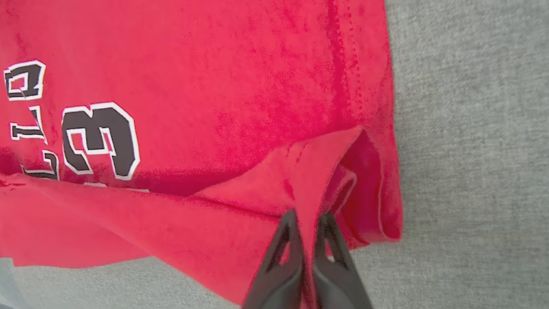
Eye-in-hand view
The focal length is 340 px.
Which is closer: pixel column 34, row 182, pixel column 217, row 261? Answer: Pixel column 217, row 261
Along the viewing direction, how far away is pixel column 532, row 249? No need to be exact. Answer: 109mm
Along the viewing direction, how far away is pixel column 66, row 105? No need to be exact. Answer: 221mm
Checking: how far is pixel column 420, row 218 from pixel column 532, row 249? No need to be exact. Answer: 39mm
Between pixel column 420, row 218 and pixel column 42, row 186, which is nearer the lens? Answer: Pixel column 420, row 218
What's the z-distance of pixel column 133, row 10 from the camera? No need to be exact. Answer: 178mm
